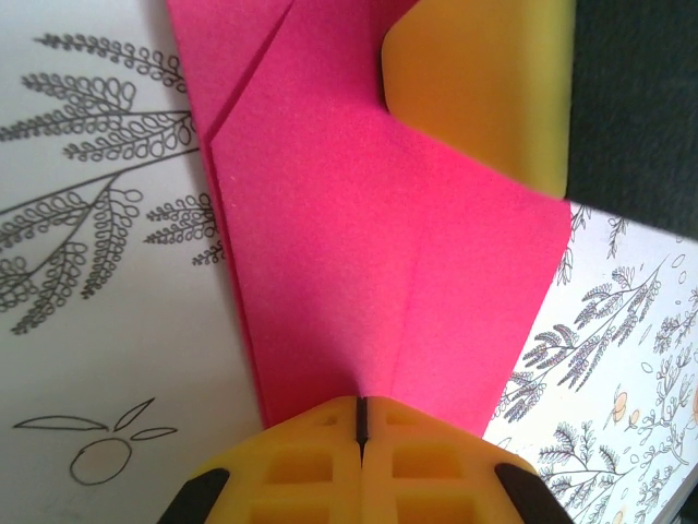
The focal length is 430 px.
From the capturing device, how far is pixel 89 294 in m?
0.06

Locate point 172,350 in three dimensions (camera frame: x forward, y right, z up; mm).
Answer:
(71, -30, -15)

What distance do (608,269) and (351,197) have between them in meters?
0.11

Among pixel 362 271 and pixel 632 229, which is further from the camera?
pixel 632 229

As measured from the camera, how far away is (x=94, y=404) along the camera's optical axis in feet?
0.22

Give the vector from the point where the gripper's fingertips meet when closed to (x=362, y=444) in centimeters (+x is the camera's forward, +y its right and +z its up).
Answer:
(-2.4, 0.0, 0.5)

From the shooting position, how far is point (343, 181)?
3.15 inches

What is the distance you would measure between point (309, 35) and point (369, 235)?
0.04m

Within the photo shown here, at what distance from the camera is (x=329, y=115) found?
76mm

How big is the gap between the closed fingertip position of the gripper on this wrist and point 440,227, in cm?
4.6

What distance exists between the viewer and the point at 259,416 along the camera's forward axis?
83 millimetres

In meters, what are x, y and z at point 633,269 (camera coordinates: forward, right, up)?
(0.156, 0.104, -0.002)

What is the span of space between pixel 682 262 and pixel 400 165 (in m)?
0.16

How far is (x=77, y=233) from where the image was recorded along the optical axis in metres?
0.06

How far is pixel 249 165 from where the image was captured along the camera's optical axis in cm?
7.0

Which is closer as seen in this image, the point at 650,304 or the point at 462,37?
the point at 462,37

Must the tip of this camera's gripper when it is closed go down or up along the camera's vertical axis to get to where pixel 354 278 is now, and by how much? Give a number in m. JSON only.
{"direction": "up", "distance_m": 0.031}

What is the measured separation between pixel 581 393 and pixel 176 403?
14.1 cm

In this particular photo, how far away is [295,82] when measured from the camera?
71mm

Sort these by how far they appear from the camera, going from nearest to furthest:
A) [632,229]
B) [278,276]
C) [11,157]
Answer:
[11,157], [278,276], [632,229]

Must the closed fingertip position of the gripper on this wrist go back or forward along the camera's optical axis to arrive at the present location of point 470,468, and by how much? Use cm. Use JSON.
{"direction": "back", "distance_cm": 3.2}

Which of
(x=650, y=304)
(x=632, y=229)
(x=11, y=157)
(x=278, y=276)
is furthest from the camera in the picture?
(x=650, y=304)

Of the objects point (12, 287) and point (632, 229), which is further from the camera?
point (632, 229)

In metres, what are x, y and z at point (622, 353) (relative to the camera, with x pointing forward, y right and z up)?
(0.165, 0.105, -0.035)

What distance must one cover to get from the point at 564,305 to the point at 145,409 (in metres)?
0.12

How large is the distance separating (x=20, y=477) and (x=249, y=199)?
54mm

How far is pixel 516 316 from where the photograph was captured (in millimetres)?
120
